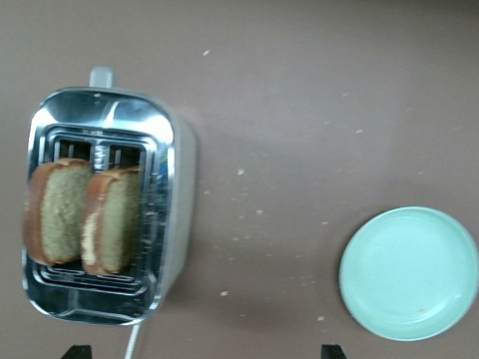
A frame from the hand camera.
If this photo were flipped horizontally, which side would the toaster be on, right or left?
Right.

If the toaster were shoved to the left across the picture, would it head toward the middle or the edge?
The edge.

